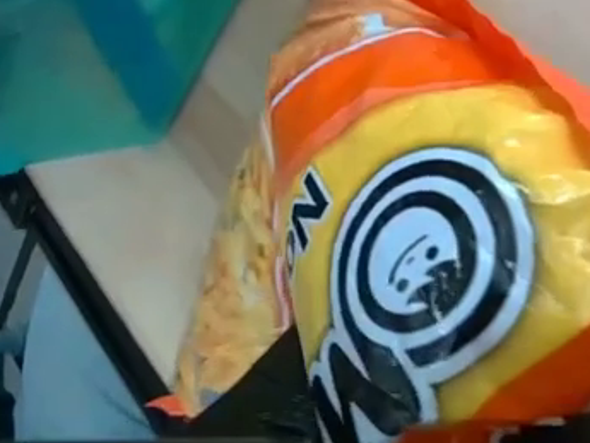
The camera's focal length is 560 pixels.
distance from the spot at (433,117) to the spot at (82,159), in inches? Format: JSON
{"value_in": 7.6}
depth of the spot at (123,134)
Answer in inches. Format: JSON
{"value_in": 7.0}
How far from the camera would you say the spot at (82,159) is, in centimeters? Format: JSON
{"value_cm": 22.8}
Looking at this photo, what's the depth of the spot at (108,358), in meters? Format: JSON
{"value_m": 0.222}
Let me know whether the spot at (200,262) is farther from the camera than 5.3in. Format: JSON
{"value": true}
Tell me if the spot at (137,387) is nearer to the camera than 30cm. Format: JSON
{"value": true}
